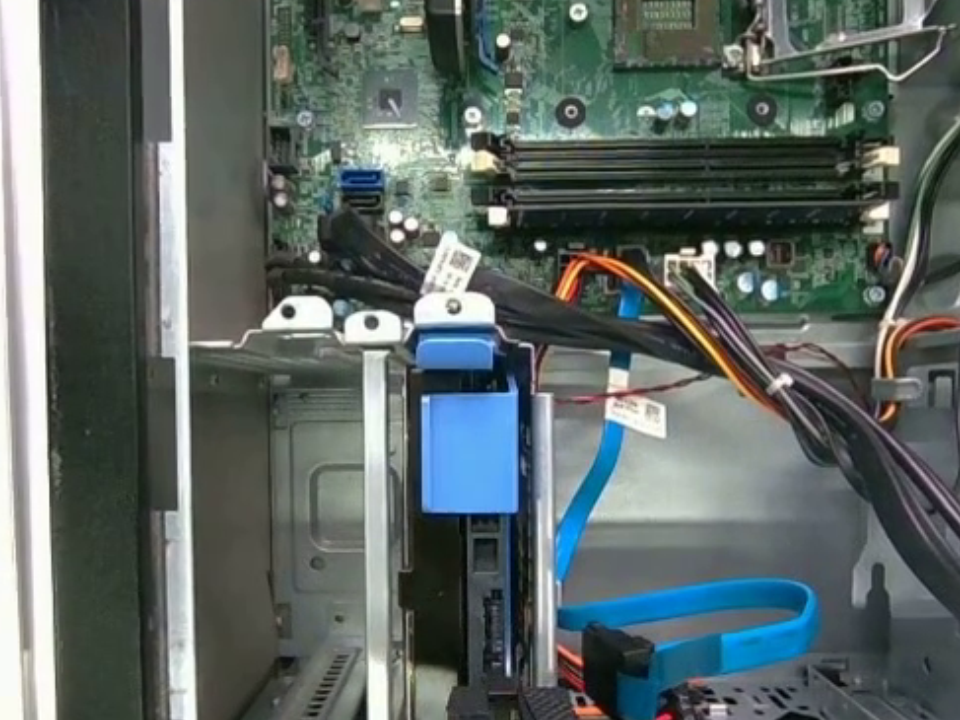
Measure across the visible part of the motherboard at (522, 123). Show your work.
Actual span ~ 24.4 cm
Opposite edges: (268, 121), (887, 128)
Span in pixels = sqrt((887 - 268)**2 + (128 - 121)**2) = 619 px
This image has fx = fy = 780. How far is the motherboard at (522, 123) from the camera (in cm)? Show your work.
Distance from the camera = focal length * actual span / span in pixels = 780 * 24.4 / 619 = 30.7 cm
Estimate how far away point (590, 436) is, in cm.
32.5
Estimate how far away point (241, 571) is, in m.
0.270
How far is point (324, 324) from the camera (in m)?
0.170
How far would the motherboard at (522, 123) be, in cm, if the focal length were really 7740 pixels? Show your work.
Distance from the camera = focal length * actual span / span in pixels = 7740 * 24.4 / 619 = 305.1 cm
